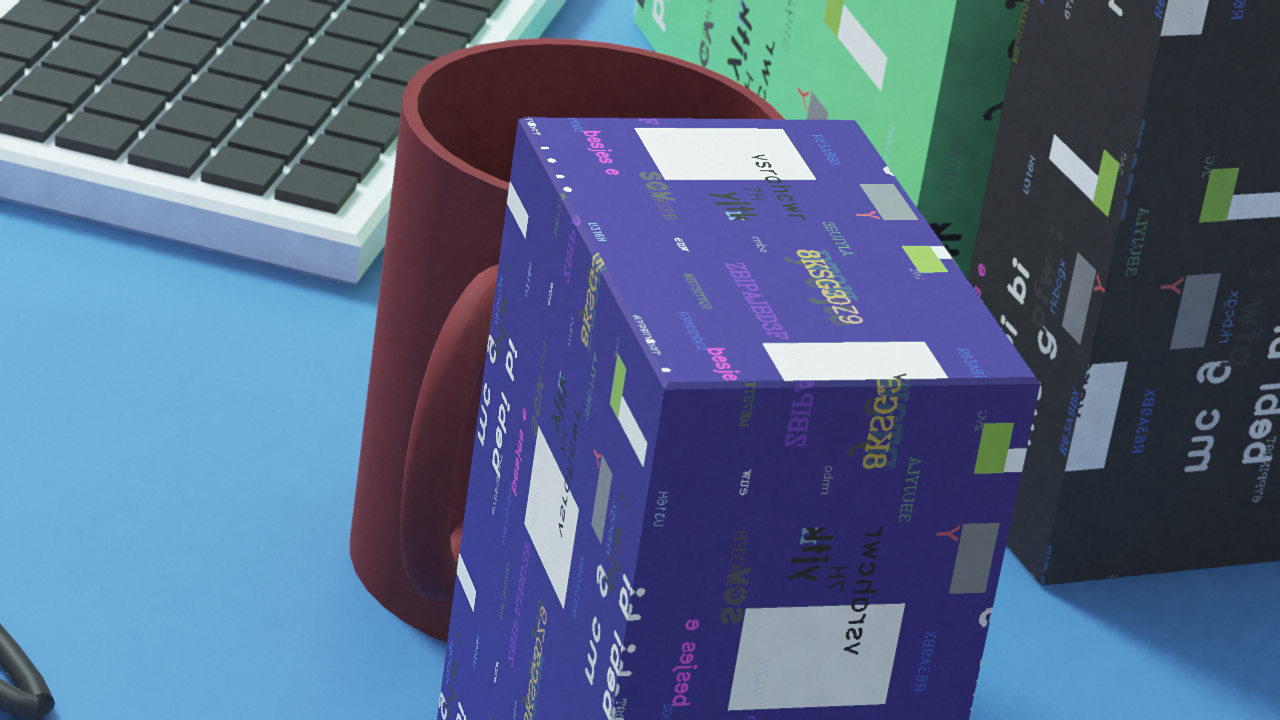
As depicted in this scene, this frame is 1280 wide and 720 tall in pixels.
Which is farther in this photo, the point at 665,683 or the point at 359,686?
the point at 359,686

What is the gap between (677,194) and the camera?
2.106 ft

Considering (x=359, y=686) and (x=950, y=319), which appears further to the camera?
(x=359, y=686)

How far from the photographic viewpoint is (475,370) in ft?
2.49

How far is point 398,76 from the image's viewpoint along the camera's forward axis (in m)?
1.02

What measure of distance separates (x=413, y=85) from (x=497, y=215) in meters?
0.05

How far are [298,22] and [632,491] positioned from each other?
0.47m

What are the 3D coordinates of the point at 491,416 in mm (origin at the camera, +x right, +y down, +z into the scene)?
(-26, 10, 679)

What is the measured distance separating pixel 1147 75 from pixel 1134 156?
0.71 inches

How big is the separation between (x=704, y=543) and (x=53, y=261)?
0.38 meters

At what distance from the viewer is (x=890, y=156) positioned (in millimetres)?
944

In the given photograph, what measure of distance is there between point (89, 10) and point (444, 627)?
0.28m

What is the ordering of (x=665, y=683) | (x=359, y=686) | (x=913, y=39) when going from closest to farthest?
(x=665, y=683)
(x=359, y=686)
(x=913, y=39)

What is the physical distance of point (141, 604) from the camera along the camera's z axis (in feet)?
2.69

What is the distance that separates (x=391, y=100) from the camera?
3.317ft

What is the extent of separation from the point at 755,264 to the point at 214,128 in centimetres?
38.2

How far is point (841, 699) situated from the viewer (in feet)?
2.05

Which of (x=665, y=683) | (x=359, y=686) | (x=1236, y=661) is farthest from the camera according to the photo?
(x=1236, y=661)

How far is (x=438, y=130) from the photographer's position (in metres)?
0.83

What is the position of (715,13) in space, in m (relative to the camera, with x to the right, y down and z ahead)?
(0.020, -0.093, 1.055)

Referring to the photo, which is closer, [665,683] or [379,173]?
[665,683]

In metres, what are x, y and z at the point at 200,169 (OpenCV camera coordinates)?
(-0.108, -0.047, 0.968)

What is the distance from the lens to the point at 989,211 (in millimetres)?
885
